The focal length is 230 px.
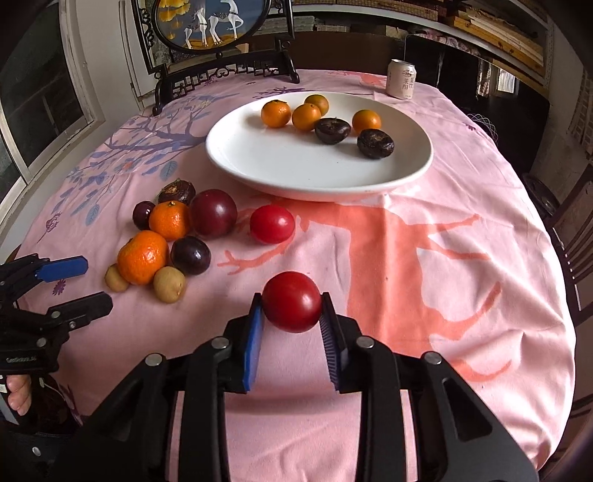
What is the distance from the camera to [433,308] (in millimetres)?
129

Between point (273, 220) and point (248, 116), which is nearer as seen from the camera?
point (273, 220)

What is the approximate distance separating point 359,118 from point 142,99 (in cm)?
157.4

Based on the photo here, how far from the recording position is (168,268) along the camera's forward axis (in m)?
0.14

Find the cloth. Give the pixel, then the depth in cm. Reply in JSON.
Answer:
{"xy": [445, 237], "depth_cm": 16.3}

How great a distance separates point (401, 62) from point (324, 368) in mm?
574

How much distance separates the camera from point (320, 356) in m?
0.12

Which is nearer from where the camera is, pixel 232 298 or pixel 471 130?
pixel 232 298

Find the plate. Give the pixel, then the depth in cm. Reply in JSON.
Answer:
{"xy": [282, 162], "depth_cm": 22.7}

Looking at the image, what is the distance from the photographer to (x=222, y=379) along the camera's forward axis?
66 millimetres

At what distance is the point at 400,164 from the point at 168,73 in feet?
2.05

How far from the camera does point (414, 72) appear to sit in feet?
1.10

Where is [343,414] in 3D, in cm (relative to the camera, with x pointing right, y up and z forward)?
(2.6, -9.1, 9.3)

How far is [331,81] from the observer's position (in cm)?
46.7

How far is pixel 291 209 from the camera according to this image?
0.636 feet

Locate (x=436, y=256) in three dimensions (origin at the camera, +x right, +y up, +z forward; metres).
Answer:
(0.111, -0.011, 0.153)

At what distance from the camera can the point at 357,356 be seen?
72mm

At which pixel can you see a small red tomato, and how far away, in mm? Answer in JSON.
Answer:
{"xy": [292, 306], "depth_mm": 103}

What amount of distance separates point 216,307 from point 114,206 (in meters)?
0.21

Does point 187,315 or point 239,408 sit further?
point 187,315
